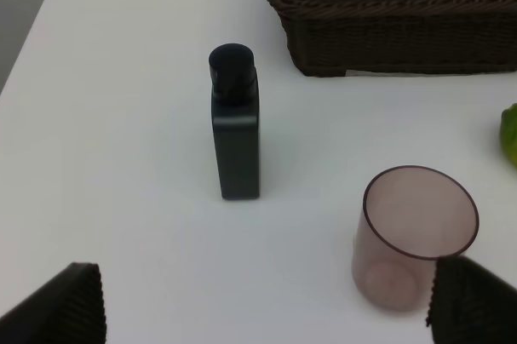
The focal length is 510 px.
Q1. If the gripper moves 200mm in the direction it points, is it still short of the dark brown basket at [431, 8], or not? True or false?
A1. True.

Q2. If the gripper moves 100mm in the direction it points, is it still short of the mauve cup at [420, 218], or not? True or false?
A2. True.

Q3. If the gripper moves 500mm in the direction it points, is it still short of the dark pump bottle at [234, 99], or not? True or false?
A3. False.

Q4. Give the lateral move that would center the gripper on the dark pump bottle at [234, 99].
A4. Estimate: 0.015m to the left.

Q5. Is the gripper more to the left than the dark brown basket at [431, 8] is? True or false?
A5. True.

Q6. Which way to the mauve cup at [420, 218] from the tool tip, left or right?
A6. Hmm, right.

